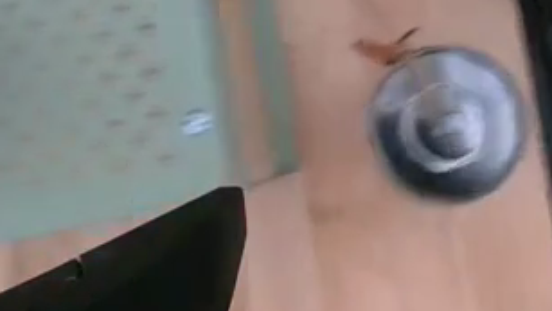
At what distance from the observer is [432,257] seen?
0.353m

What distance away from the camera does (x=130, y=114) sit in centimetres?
22.3

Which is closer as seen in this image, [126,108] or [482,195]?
[126,108]

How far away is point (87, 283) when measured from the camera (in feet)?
0.244

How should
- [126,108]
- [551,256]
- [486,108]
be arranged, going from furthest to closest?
[551,256]
[486,108]
[126,108]

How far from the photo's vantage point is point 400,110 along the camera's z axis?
0.894 ft

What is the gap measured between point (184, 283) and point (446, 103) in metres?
0.207

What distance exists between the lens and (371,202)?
1.176 ft

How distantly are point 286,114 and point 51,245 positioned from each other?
16.5 centimetres

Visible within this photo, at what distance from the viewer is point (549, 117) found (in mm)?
338

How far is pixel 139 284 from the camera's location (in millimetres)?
77

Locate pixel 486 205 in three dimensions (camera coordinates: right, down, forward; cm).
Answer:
(13.0, 3.2, 34.6)

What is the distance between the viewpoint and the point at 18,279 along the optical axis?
0.398 meters

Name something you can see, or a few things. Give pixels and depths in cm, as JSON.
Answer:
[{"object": "silver holder", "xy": [445, 124], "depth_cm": 26.8}]

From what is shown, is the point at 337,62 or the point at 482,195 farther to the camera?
the point at 337,62

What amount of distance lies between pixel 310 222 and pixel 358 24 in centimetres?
12.6

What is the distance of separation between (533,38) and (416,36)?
0.074 m

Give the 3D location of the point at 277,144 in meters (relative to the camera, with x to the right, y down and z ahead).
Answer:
(0.003, -0.007, 0.367)
